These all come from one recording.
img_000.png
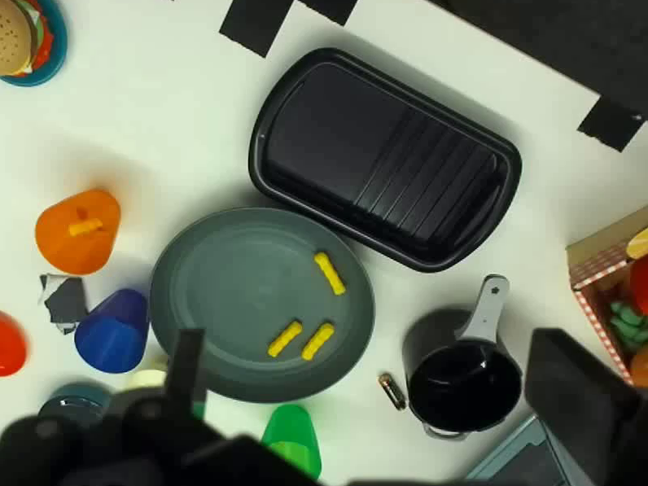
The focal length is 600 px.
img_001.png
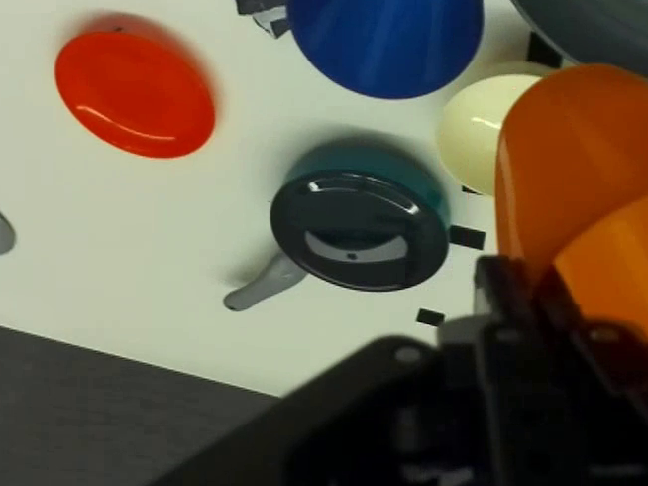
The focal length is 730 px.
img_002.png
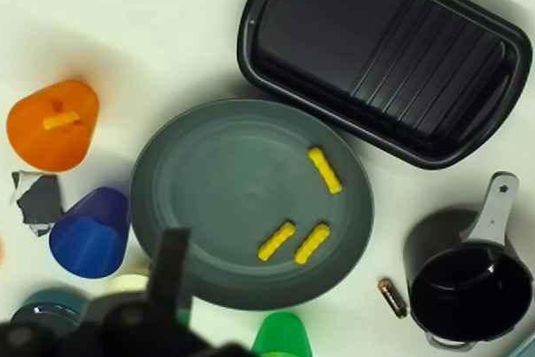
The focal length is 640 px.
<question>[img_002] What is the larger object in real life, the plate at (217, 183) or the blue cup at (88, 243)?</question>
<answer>plate</answer>
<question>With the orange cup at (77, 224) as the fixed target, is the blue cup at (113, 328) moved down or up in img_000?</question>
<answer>up</answer>
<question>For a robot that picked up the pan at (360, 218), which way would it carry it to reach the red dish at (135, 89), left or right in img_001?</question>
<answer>left</answer>
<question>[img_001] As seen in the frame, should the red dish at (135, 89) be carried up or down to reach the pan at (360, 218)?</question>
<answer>down</answer>
